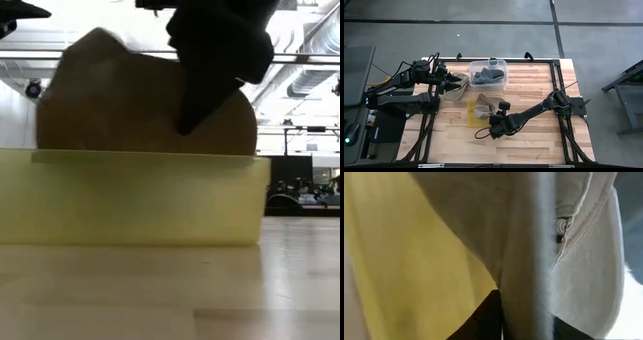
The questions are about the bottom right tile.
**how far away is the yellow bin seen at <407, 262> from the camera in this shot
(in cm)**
17.7 cm

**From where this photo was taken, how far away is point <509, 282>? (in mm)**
86 mm

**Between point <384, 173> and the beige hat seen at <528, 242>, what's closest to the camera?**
the beige hat seen at <528, 242>

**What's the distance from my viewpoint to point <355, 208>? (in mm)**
163 mm

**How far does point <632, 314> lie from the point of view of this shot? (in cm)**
34.5 cm

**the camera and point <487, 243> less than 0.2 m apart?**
yes

